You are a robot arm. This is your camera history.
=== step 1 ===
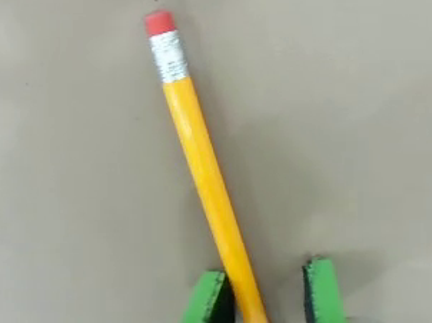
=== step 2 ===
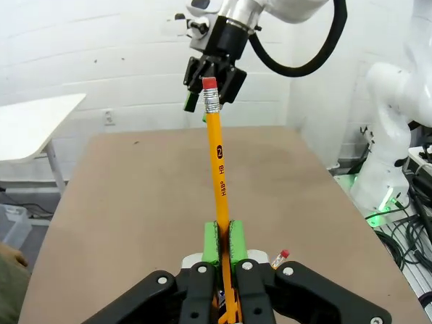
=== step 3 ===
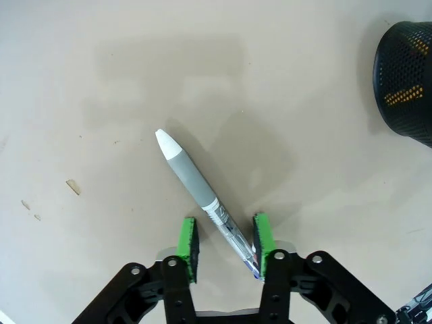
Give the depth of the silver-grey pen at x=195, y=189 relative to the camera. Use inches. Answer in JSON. {"result_in": 5.4}
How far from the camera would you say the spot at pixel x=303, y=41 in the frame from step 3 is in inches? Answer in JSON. {"result_in": 4.4}
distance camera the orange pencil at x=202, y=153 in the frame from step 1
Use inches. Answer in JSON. {"result_in": 5.3}
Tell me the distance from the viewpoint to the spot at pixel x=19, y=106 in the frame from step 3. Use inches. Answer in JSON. {"result_in": 4.6}
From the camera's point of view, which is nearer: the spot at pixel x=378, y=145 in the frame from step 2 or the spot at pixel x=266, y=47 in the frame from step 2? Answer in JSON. {"result": "spot at pixel x=378, y=145 in the frame from step 2"}
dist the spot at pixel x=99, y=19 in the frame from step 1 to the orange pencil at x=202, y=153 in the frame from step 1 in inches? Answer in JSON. {"result_in": 1.7}
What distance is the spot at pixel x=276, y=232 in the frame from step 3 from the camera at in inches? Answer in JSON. {"result_in": 6.4}
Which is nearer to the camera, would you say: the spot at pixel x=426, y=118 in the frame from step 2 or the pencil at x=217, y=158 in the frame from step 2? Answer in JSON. {"result": "pencil at x=217, y=158 in the frame from step 2"}
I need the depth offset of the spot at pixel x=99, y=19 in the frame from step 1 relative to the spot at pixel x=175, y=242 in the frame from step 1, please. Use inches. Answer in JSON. {"result_in": -0.9}
